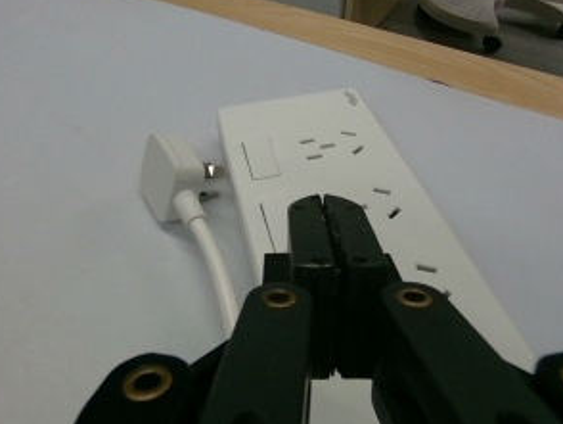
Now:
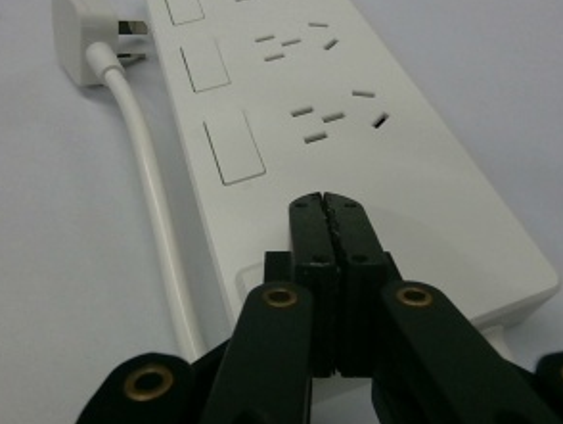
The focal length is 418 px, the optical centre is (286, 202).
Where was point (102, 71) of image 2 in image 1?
[189, 220]
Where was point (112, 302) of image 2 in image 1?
out of view
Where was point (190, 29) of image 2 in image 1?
[269, 184]
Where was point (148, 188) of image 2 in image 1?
hidden
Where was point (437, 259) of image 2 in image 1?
out of view
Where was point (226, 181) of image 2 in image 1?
hidden
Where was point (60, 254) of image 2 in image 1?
hidden
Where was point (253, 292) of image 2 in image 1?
on the gripper
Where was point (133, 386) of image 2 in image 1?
on the gripper
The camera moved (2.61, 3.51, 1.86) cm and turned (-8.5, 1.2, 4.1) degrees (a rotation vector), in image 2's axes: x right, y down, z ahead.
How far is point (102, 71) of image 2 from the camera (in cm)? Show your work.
Match in image 1: (189, 220)
Lens distortion: small
With the camera's turn undone = (189, 220) rotated by (8.5, -1.2, -4.1) degrees = (179, 165)
Shift in y = 165 - 71 = 94 px
Pixels from centre = 165 - 202 = -37 px
Depth = (focal length · move down - pixels from centre · move ahead) / shift = (418 · 3.51 - (-37) · 1.86) / 94 = (1467.18 - (-68.82)) / 94 = 1536 / 94 = 16.3 cm
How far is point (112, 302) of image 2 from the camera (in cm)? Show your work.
Match in image 1: out of view, so can't triangulate
Estimated depth ≈ 13.3 cm
